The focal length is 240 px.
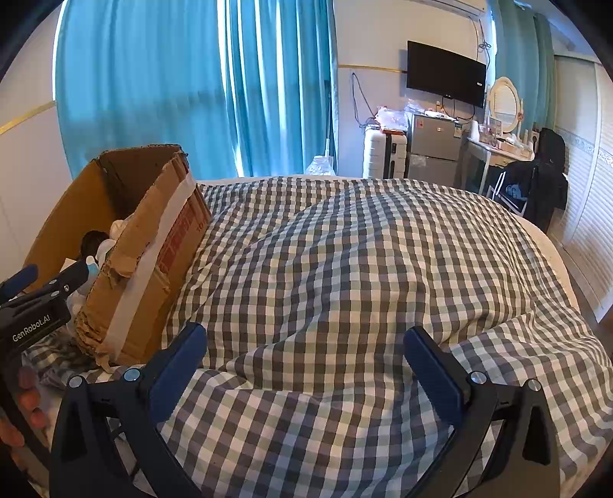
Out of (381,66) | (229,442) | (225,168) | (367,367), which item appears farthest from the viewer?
(225,168)

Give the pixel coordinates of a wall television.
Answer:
(444, 73)

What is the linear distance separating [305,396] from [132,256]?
0.20m

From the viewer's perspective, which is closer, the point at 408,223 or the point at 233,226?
the point at 408,223

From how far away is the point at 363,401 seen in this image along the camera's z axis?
162mm

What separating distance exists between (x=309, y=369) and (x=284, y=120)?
200.4cm

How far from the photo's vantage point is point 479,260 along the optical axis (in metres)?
0.23

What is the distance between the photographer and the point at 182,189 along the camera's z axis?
0.26 meters

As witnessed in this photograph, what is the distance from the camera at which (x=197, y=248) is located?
32.3cm

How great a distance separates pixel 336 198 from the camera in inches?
14.98

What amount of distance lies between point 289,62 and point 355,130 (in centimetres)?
80.5

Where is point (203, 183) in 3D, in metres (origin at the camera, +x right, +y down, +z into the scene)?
(-0.249, -0.171, 0.509)

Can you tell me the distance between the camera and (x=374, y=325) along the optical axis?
193mm

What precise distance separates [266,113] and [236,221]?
5.809 feet

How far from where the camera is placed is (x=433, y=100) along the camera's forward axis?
4.481 feet

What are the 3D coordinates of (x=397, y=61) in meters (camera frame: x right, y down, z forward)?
(0.685, -1.479, 1.245)

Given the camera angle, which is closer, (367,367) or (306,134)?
(367,367)

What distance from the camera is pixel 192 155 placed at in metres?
1.31

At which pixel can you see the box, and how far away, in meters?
(146,245), 0.197 meters

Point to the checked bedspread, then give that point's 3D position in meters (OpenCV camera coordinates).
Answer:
(364, 268), at (0.056, 0.014, 0.228)
